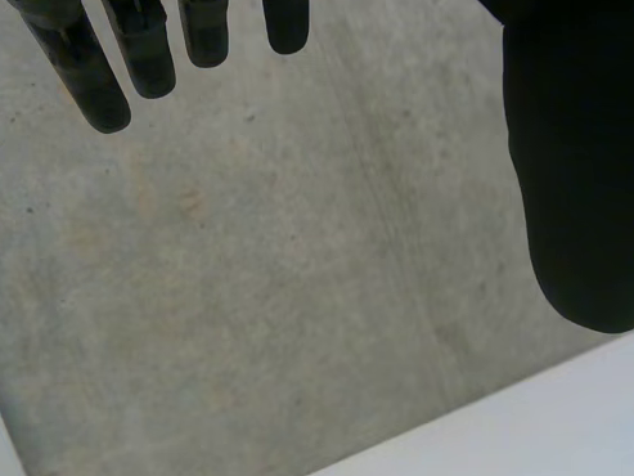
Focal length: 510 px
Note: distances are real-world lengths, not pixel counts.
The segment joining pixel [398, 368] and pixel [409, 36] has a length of 46.3 centimeters.
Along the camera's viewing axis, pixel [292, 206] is 68.2 centimeters out.
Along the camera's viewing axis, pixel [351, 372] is 69.8 centimeters out.
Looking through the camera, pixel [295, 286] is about 68.4 centimeters away.
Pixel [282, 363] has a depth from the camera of 68.3 centimeters.
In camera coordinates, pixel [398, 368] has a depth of 70.9 centimeters.
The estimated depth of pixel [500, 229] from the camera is 73.0 centimeters.
